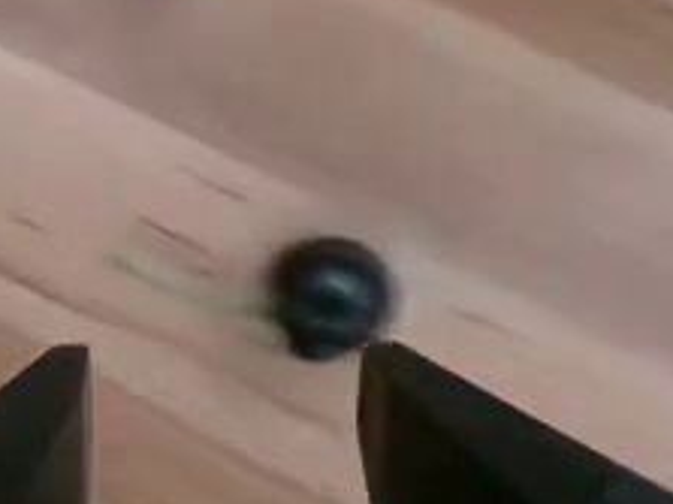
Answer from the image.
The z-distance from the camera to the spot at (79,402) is 8.9 centimetres.
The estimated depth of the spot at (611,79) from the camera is 19.0 centimetres.
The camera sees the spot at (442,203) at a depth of 19.7 centimetres.
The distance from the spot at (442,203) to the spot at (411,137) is 1.4 centimetres.
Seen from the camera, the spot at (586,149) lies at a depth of 19.4 centimetres.
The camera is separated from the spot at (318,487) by 21.6 centimetres.
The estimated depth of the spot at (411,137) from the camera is 19.4 centimetres.
